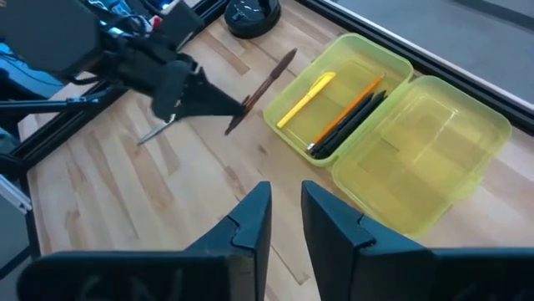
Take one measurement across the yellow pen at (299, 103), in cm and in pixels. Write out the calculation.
Physical size ≈ 13.6 cm
Edge pixels: (277, 126), (331, 72)
Size in pixels = √((331 − 277)² + (126 − 72)²) = 76 px
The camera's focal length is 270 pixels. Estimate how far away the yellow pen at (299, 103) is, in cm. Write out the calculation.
Distance = focal length × physical size ÷ size in pixels = 270 × 13.6 ÷ 76 = 48.3 cm
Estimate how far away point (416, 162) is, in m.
0.379
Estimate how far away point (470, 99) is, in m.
0.375
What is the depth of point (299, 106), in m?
0.465
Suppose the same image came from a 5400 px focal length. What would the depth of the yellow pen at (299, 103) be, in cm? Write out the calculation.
Distance = focal length × physical size ÷ size in pixels = 5400 × 13.6 ÷ 76 = 966.3 cm
